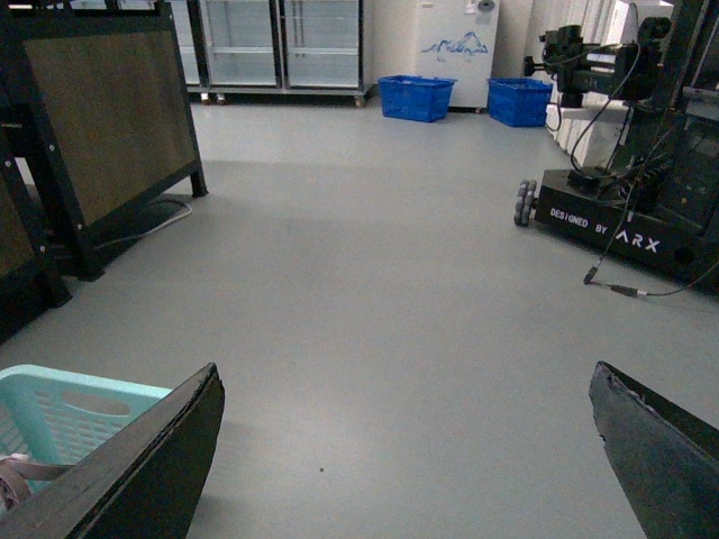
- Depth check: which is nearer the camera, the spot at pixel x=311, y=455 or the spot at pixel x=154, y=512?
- The spot at pixel x=154, y=512 is closer to the camera.
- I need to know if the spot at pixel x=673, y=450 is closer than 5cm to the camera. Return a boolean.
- false
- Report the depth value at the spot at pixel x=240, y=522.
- Roughly 64.3cm.
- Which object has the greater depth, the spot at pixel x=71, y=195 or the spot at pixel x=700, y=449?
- My answer is the spot at pixel x=71, y=195.
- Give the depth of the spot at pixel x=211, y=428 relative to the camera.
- 9.3cm from the camera.
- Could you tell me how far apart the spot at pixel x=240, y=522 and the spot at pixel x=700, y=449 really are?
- Just about 69.9cm.
